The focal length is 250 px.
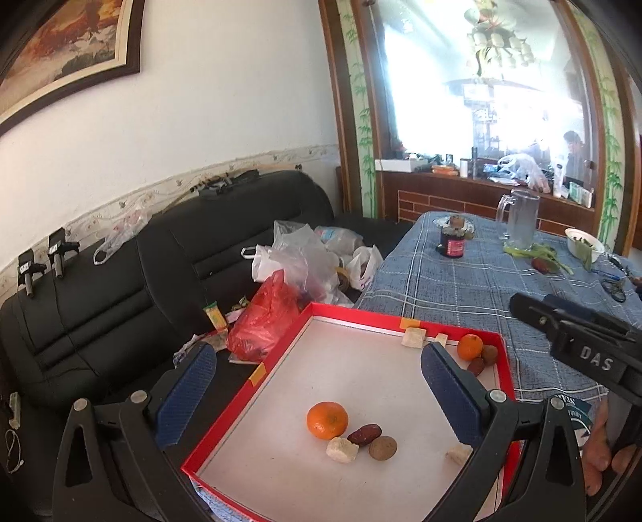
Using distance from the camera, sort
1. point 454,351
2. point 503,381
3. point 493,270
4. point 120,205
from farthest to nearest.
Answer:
1. point 120,205
2. point 493,270
3. point 454,351
4. point 503,381

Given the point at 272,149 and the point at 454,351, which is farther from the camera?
the point at 272,149

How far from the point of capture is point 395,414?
20.2cm

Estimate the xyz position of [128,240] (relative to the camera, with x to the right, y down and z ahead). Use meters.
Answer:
(-0.692, -0.116, 0.701)

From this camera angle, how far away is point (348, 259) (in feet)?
3.406

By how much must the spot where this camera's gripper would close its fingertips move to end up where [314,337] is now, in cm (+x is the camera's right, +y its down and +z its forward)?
(-0.5, 4.9, 17.8)

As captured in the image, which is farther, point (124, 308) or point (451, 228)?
point (124, 308)

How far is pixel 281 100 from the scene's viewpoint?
1.240m

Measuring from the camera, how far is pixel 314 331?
320 millimetres

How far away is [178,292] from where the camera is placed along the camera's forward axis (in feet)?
2.660

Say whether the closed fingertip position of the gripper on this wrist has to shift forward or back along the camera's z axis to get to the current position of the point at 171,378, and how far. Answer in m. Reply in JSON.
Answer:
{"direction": "back", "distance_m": 0.059}

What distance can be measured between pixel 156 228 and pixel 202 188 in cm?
33.6

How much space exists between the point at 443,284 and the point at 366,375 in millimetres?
241

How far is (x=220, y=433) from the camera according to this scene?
0.175 m

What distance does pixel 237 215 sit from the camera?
1.013m

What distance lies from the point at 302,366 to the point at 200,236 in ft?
2.660

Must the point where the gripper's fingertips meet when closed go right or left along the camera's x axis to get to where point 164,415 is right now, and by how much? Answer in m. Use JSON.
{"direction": "left", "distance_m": 0.049}

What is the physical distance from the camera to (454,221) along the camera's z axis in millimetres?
449

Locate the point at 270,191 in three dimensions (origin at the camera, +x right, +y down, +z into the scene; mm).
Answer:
(-232, -389, 1140)

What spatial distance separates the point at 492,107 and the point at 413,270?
3.693ft

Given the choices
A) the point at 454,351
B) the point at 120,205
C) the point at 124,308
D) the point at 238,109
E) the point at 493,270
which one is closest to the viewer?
the point at 454,351

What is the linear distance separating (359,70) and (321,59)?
1.516ft

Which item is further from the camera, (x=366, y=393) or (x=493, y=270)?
(x=493, y=270)

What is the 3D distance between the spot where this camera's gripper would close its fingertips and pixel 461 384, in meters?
0.079

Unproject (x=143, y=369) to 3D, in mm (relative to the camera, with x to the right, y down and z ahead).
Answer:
(-633, 352, 679)

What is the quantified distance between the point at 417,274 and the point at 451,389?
14.82 inches

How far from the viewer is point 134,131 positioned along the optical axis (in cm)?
73.1
